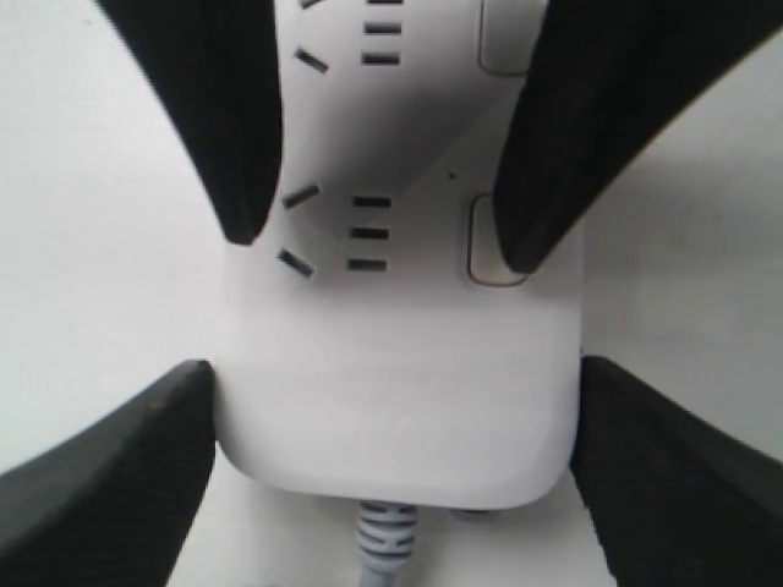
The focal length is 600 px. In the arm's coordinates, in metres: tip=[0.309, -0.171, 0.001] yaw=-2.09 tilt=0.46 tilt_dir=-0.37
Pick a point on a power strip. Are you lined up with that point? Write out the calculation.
Power strip: pixel (400, 369)
Going straight down, the gripper lands at: (397, 427)
Gap right in the picture: about 0.001 m
Gap up in the picture: about 0.012 m
Picture right, in the arm's axes = (cos(yaw), sin(yaw)) = (cos(-2.09), sin(-2.09)) = (-0.496, -0.868)
Picture up, in the arm's axes = (-sin(yaw), cos(yaw)) = (0.868, -0.496)
Move = gap right * picture right + gap up * picture up = 0.001 * (-0.496, -0.868) + 0.012 * (0.868, -0.496) = (0.010, -0.007) m
Goal = tip + move = (0.309, -0.171) + (0.010, -0.007) = (0.319, -0.178) m
Distance to move = sqrt(0.010^2 + (-0.007)^2) = 0.012 m
Lined up (within 0.02 m)? 0.012 < 0.02, so yes
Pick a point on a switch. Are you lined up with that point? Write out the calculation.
Switch: pixel (487, 269)
Going straight down, the gripper lands at: (397, 427)
Gap right in the picture: about 0.017 m
Gap up in the picture: about 0.031 m
Picture right, in the arm's axes = (cos(yaw), sin(yaw)) = (cos(-2.09), sin(-2.09)) = (-0.496, -0.868)
Picture up, in the arm's axes = (-sin(yaw), cos(yaw)) = (0.868, -0.496)
Move = gap right * picture right + gap up * picture up = 0.017 * (-0.496, -0.868) + 0.031 * (0.868, -0.496) = (0.018, -0.030) m
Goal = tip + move = (0.309, -0.171) + (0.018, -0.030) = (0.327, -0.201) m
Distance to move = sqrt(0.018^2 + (-0.030)^2) = 0.035 m
Lined up (within 0.02 m)? 0.035 >= 0.02, so no
